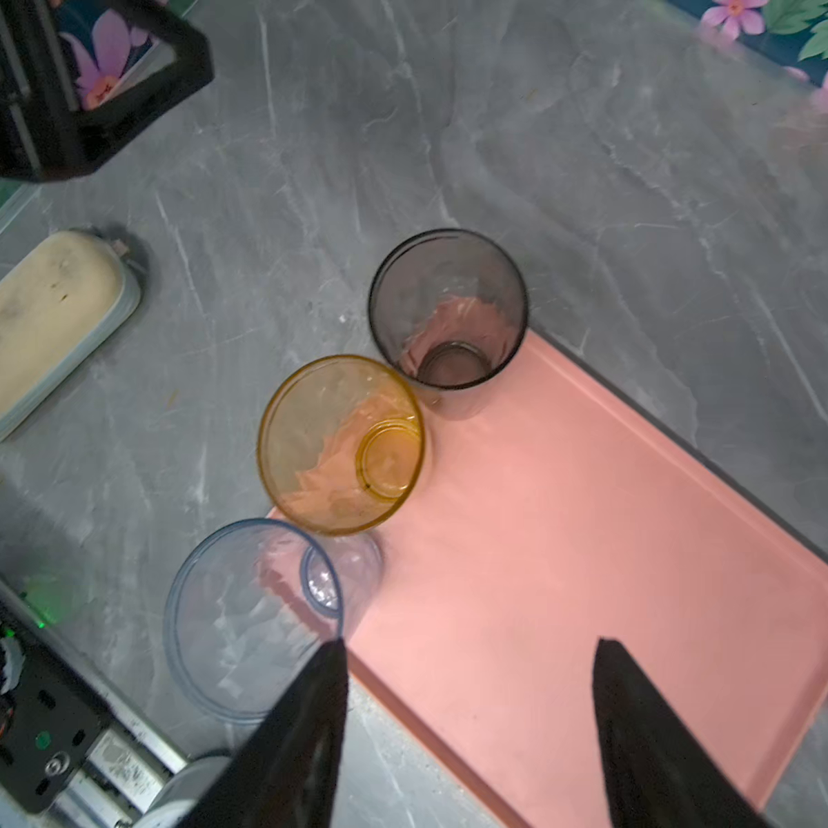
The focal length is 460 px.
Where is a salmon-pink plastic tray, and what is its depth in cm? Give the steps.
Position in the image: (567, 533)
Opposite edges: (461, 780), (708, 469)
Size in the image = sqrt((708 - 461)**2 + (780 - 469)**2) = 397 px
Physical size ~ 27.3 cm
Distance = focal length * physical size / size in the image = 460 * 27.3 / 397 = 31.6 cm
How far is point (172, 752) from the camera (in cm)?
33.2
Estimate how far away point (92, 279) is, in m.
0.35
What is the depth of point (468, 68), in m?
0.43
